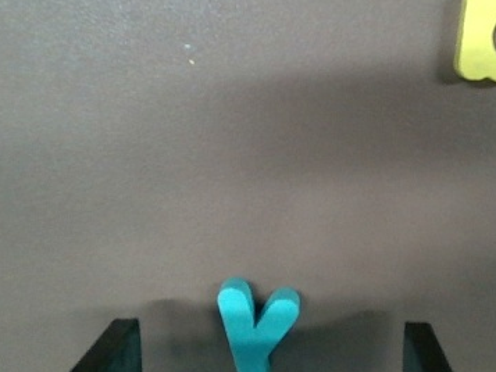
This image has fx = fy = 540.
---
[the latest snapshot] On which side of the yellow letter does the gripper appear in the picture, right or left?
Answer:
left
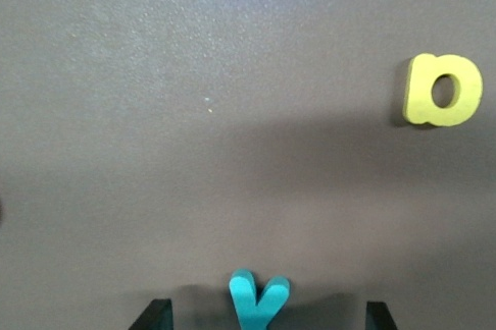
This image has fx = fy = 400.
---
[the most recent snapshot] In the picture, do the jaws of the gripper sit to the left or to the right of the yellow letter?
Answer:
left
